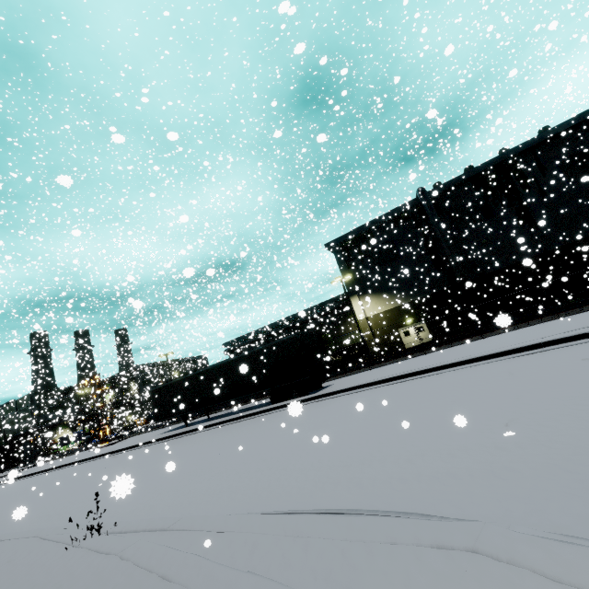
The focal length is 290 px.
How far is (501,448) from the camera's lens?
13.4ft

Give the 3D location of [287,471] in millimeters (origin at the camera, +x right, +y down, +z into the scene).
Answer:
(-140, 3593, 5973)

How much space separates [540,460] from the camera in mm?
3465

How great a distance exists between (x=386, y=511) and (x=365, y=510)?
0.27 m

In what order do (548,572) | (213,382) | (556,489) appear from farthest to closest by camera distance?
(213,382) > (556,489) > (548,572)

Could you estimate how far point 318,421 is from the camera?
997 centimetres

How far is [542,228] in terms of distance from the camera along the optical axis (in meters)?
28.2

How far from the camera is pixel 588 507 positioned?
254 centimetres

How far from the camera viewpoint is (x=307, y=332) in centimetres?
1831

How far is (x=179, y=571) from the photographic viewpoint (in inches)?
119

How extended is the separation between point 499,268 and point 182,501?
3406 centimetres

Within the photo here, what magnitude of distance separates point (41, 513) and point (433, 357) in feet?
56.8

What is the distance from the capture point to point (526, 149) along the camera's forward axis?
29.1 meters

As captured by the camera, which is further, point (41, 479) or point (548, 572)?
point (41, 479)

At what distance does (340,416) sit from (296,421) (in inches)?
97.7

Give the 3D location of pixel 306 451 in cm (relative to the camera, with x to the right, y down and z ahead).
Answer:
(27, 373, 700)

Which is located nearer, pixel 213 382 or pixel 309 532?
pixel 309 532

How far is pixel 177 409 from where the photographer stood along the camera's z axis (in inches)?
903

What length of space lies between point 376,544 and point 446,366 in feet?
35.9

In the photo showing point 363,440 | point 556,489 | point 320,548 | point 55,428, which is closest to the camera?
point 320,548

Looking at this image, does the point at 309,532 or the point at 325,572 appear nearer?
the point at 325,572

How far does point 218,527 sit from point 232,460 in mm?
5114

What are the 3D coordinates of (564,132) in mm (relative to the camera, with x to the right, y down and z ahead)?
(8993, -5377, 9805)
